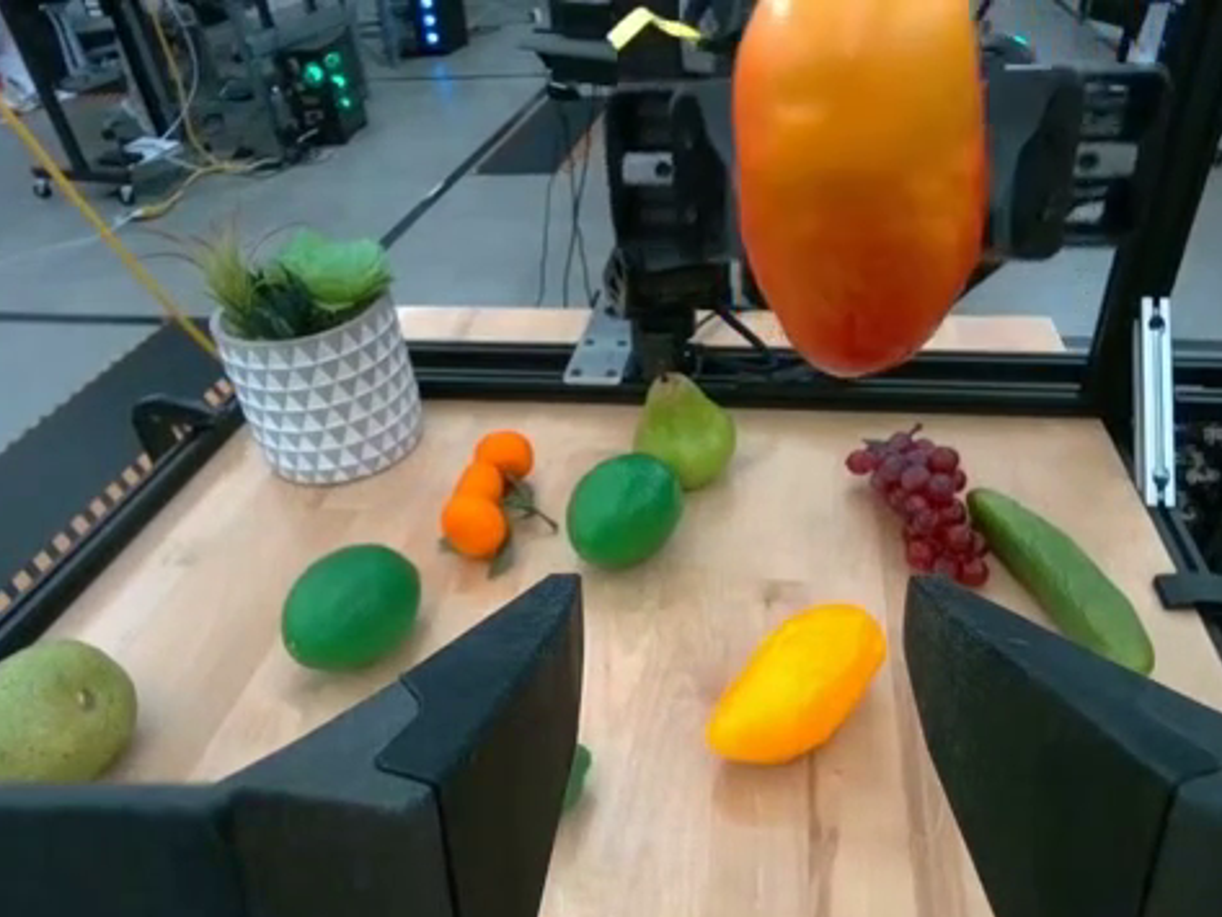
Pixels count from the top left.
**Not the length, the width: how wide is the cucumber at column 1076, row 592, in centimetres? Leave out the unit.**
3.8

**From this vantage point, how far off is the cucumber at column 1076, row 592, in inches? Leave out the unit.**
18.8

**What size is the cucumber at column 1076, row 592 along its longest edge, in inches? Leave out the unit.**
6.1

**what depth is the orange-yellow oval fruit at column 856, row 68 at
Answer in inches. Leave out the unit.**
6.8

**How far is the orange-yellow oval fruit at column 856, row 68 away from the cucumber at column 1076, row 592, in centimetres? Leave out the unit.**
39.3

